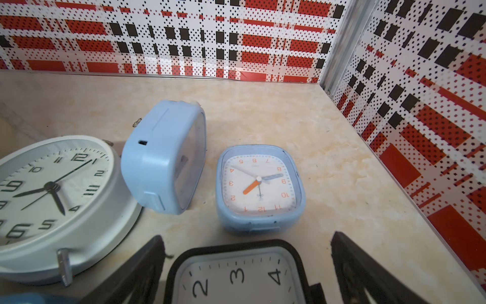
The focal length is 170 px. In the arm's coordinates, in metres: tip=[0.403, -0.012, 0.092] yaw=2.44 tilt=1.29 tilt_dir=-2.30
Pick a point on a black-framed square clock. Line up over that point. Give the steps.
Black-framed square clock: pixel (237, 276)
Going straight down, the gripper lands at: (239, 271)
Offset right in the picture ≈ -0.002 m
Offset up in the picture ≈ -0.003 m
Picture right, in the arm's axes = (cos(yaw), sin(yaw)) = (cos(2.44), sin(2.44)) = (-0.764, 0.645)
Picture up, in the arm's axes = (-sin(yaw), cos(yaw)) = (-0.645, -0.764)
Move = offset right · picture right + offset up · picture up = -0.002 · (-0.764, 0.645) + (-0.003) · (-0.645, -0.764) = (0.003, 0.001) m
Goal = tip + move = (0.403, -0.012) + (0.003, 0.001) = (0.406, -0.011) m
Length of the move = √(0.003² + 0.001²) = 0.003 m
Lined up already (within 0.02 m)? 0.003 < 0.02, so yes
